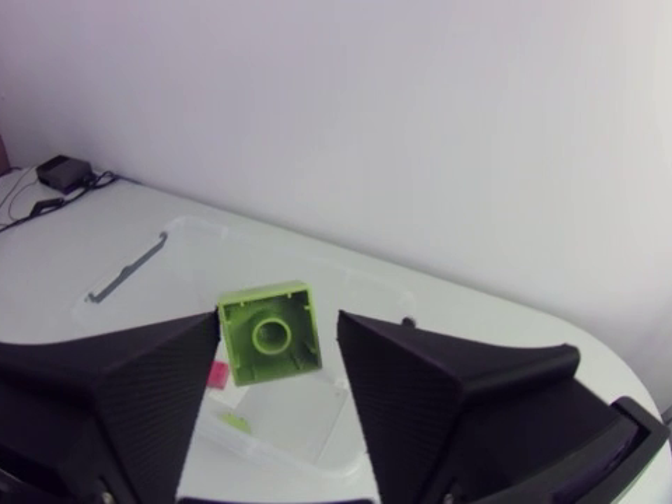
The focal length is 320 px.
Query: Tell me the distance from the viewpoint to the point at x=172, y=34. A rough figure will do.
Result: 17 in
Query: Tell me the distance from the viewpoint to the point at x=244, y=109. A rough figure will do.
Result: 20 in
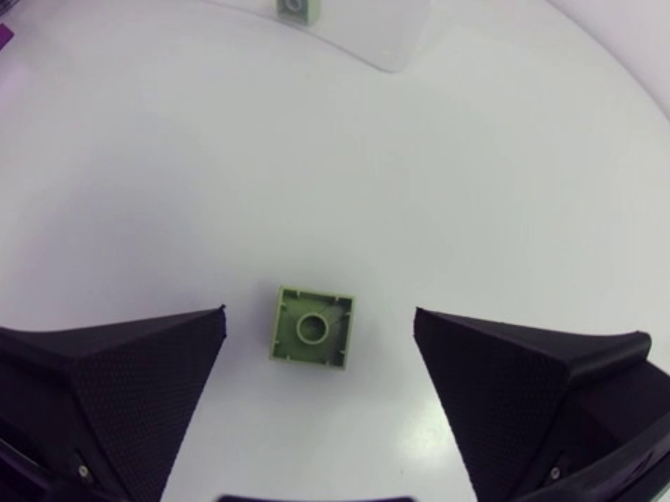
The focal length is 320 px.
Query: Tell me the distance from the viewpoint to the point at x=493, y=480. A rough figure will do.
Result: 2 in
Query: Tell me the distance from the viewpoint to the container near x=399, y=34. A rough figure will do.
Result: 8 in
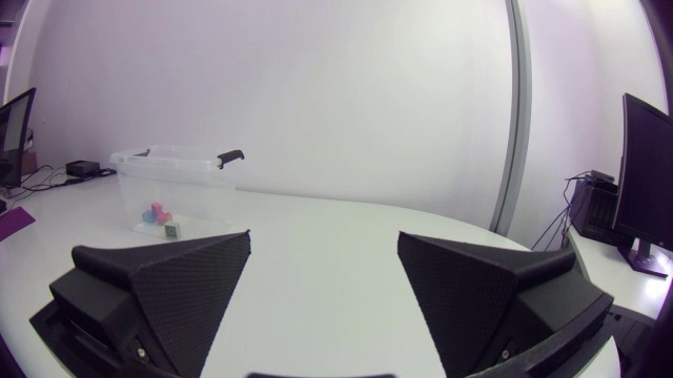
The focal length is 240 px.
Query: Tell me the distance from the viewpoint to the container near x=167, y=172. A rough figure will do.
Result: 14 in
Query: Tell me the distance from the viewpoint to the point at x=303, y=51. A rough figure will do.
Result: 27 in
